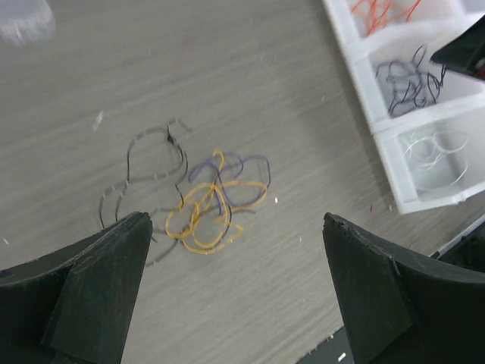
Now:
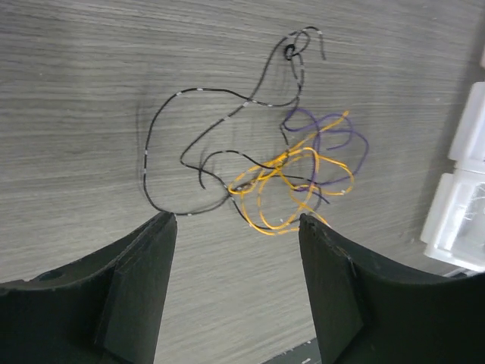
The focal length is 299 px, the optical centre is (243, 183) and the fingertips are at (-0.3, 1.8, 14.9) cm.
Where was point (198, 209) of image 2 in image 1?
[160, 256]
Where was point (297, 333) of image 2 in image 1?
[311, 330]
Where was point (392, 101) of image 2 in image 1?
[260, 130]
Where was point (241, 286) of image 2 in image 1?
[226, 301]
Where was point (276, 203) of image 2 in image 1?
[218, 231]
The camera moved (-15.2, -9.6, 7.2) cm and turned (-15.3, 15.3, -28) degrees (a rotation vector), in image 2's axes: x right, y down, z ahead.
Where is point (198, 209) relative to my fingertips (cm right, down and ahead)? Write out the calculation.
Match in image 1: (160, 256)
Lens distortion: small
With the camera's turn undone = (160, 256) rotated by (15.3, -15.3, 28) degrees = (60, 108)
Shift in x = 60 − 198 = -138 px
Pixels from centre = 60 − 243 = -183 px
Depth = (focal length × move right − pixels from centre × move ahead) ÷ shift = (299 × (-15.2) − (-183) × 7.2) ÷ (-138) = (-4544.8 − (-1317.6)) ÷ (-138) = -3227.2 ÷ (-138) = 23.4 cm
Right of the camera = (x − centre x) × depth ÷ focal length = (198 − 243) × 23.4 ÷ 299 = -3.5 cm
Down from the camera = (y − centre y) × depth ÷ focal length = (209 − 183) × 23.4 ÷ 299 = 2.0 cm
Offset = (right, down, depth) − fingertips = (-3.5, 2.0, 23.4) − (-0.3, 1.8, 14.9) = (-3.2, 0.2, 8.5) cm
Between the fingers? no
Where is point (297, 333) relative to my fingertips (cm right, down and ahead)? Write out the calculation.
Match in image 1: (311, 330)
Lens distortion: small
With the camera's turn undone = (311, 330) rotated by (15.3, -15.3, 28) degrees = (178, 238)
Shift in x = 178 − 297 = -119 px
Pixels from centre = 178 − 243 = -65 px
Depth = (focal length × move right − pixels from centre × move ahead) ÷ shift = (299 × (-15.2) − (-65) × 7.2) ÷ (-119) = (-4544.8 − (-468)) ÷ (-119) = -4076.8 ÷ (-119) = 34.3 cm
Right of the camera ≈ 6.3 cm
Down from the camera ≈ 17.4 cm
Offset = (right, down, depth) − fingertips = (6.3, 17.4, 34.3) − (-0.3, 1.8, 14.9) = (6.6, 15.6, 19.4) cm
Between the fingers? no
